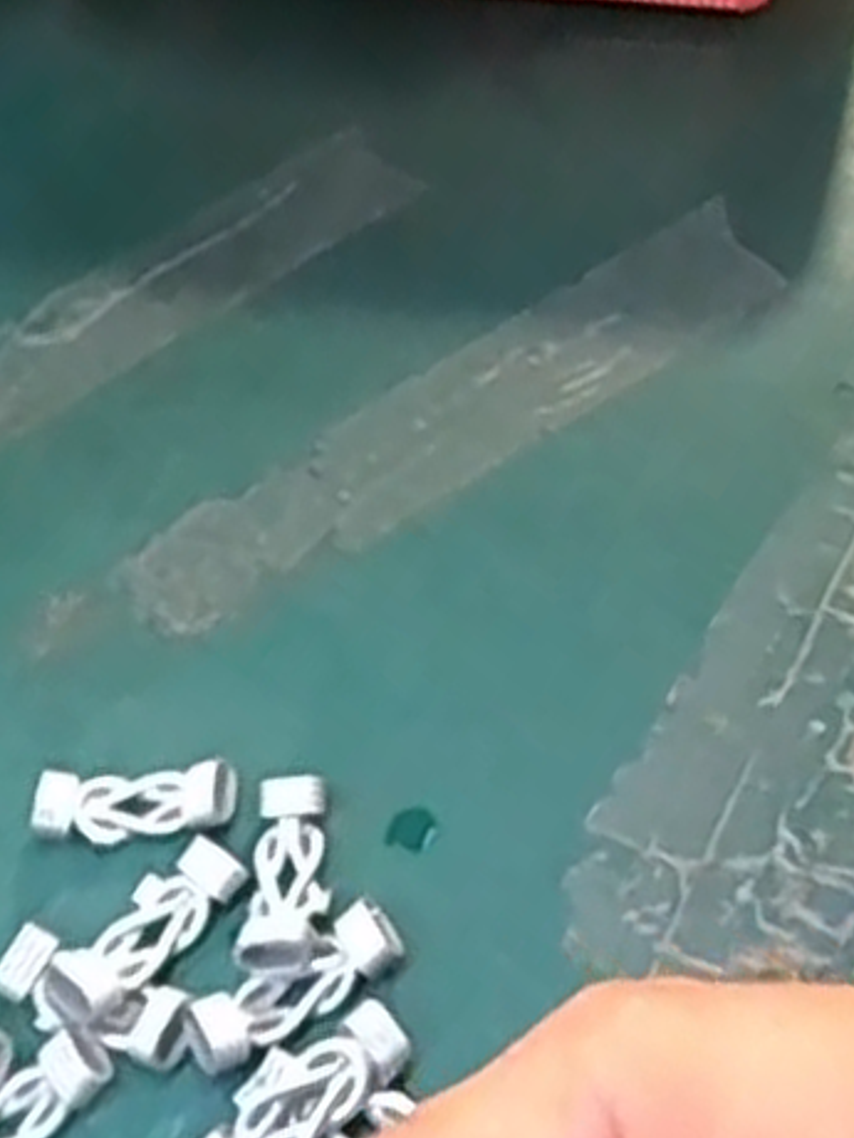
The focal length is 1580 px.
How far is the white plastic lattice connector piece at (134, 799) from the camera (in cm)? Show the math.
Opposite edges: (29, 814), (237, 798)
True size ≈ 4.7 cm
Apparent size = sqrt((237 - 29)^2 + (814 - 798)^2) = 209 px
Distance from the camera = focal length * true size / apparent size = 1580 * 4.7 / 209 = 35.5 cm
